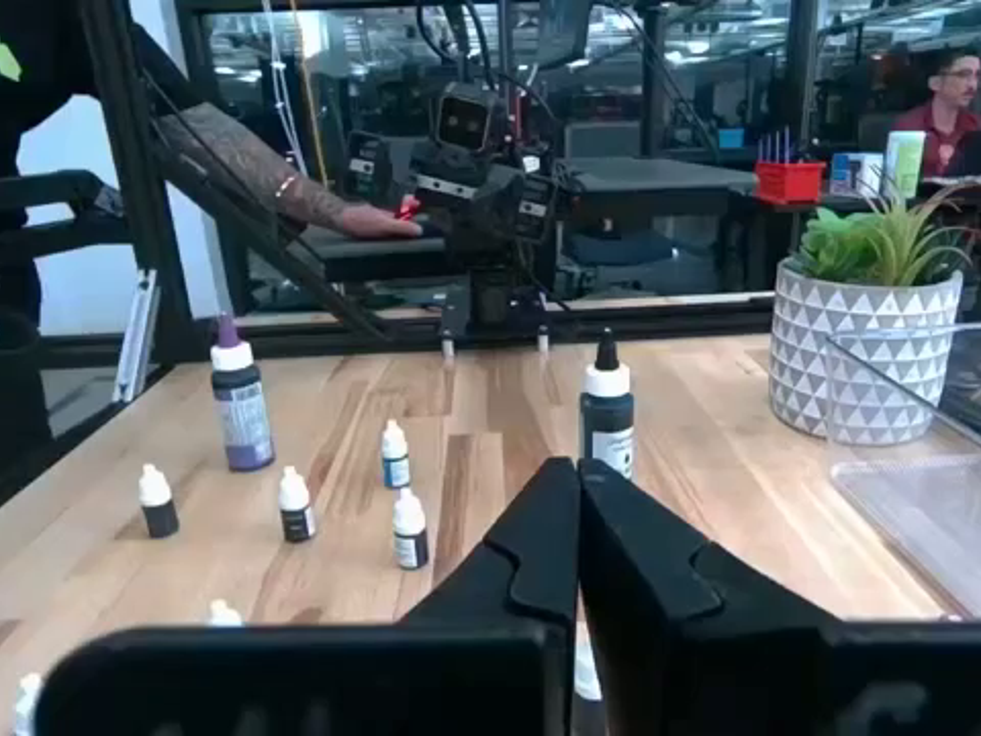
<question>left/right distance from the fingertips to the purple bottle seen at (x=236, y=377)</question>
<answer>Just about 21.2 cm left.</answer>
<question>Tell me whether the white cap seen at (x=154, y=489) is left or right of the end effector.</question>
<answer>Left!</answer>
<question>How much lateral travel brings the tool tip in line with the small bottle seen at (x=409, y=514)?</question>
<answer>Probably 6.9 cm left.</answer>
